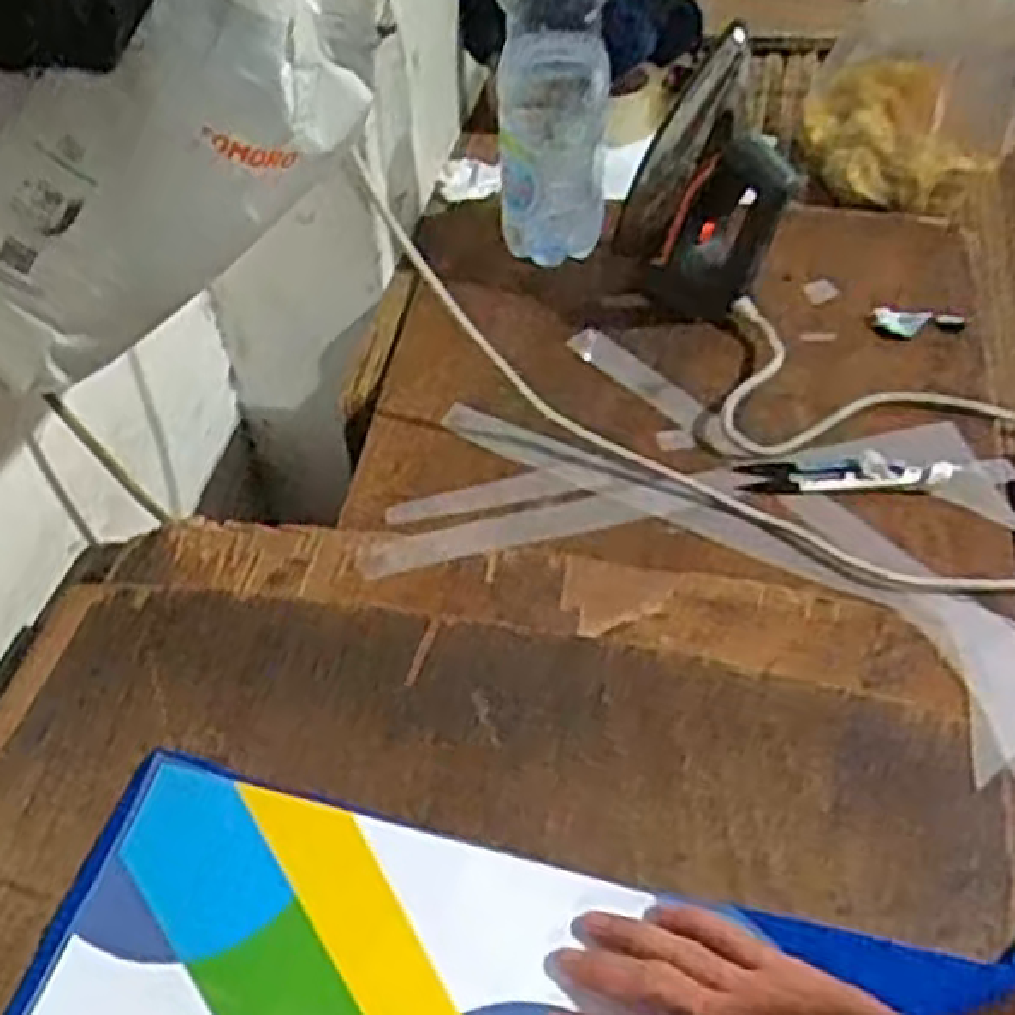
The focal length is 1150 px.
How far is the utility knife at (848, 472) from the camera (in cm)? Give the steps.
Edges: (734, 475), (962, 469)
Physical size parallel to the image plane ≈ 16.0 cm
Size in pixels = √((962 − 734)² + (475 − 469)²) = 228 px
Depth = focal length × physical size / size in pixels = 1150 × 16.0 / 228 = 80.7 cm
